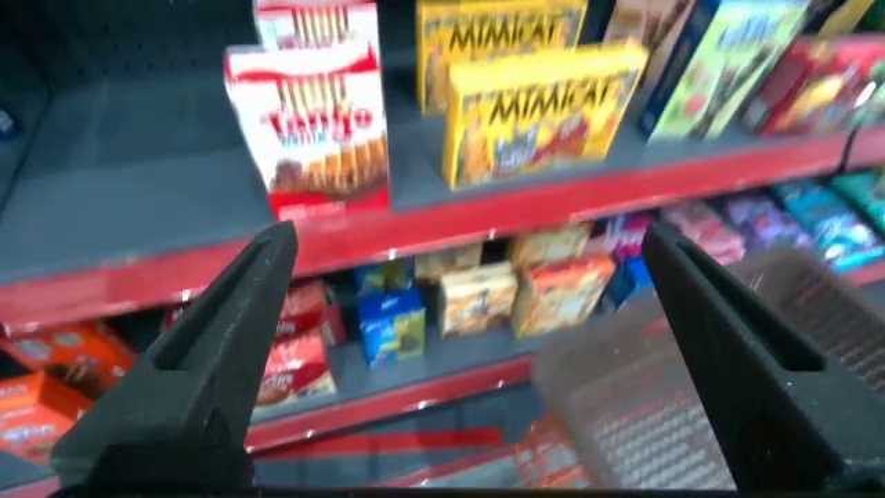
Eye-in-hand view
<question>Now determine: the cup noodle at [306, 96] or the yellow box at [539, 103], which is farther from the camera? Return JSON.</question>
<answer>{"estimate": "yellow box"}</answer>
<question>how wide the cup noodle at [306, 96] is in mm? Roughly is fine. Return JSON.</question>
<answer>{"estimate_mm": 100}</answer>
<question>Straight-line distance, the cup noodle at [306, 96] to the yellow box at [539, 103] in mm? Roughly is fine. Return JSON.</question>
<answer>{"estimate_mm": 194}</answer>
